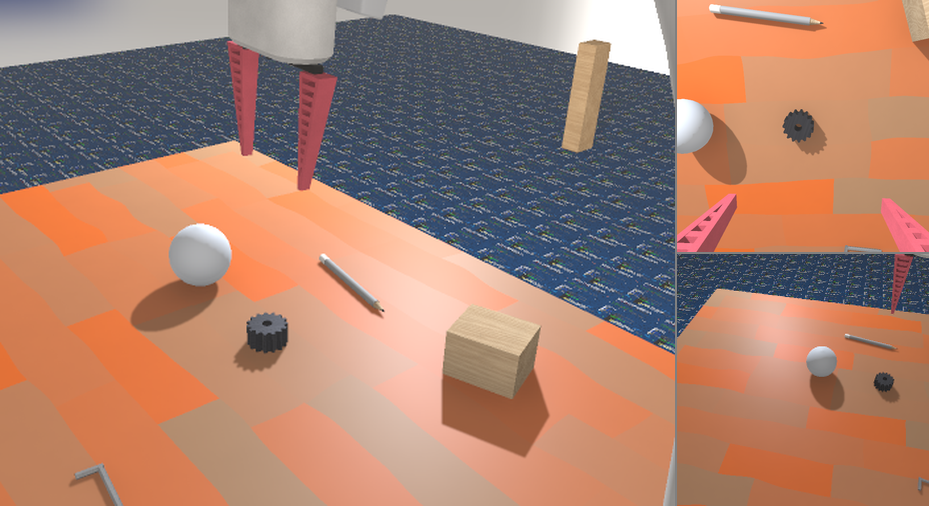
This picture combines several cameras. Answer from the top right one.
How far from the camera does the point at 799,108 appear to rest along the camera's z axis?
1.004 ft

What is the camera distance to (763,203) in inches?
13.65

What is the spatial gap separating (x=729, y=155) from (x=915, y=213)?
0.280 meters

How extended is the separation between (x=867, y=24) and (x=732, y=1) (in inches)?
6.39

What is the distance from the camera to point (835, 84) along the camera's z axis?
0.969 feet

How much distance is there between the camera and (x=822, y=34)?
0.281 metres

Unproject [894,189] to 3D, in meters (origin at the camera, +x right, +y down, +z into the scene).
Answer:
(0.130, 0.089, 0.329)

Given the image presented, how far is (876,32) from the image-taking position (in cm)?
27.7

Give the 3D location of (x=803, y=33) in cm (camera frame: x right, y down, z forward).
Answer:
(0.1, -11.2, 28.2)

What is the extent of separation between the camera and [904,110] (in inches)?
11.78

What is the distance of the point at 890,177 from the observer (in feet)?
1.066

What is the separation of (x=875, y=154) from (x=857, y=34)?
0.156 metres

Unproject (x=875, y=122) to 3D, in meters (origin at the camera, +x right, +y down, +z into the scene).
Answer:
(0.095, -0.005, 0.305)

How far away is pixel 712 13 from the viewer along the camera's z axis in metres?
0.281

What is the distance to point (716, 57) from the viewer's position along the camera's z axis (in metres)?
0.295
